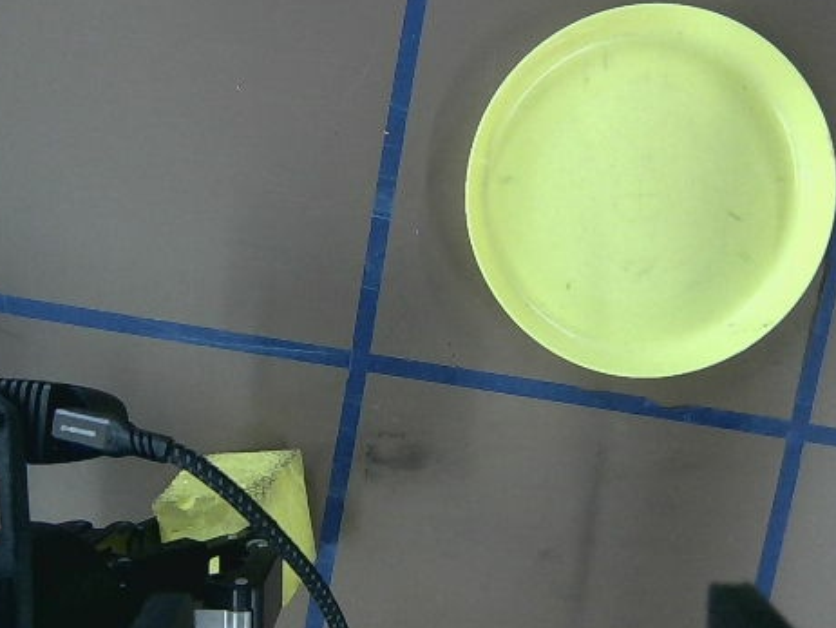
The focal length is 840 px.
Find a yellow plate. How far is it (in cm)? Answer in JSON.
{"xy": [650, 187], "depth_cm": 42.6}
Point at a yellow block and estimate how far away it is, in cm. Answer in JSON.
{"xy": [274, 478], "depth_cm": 40.0}
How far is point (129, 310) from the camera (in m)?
0.44
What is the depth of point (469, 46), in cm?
42.1
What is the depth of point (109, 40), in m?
0.42
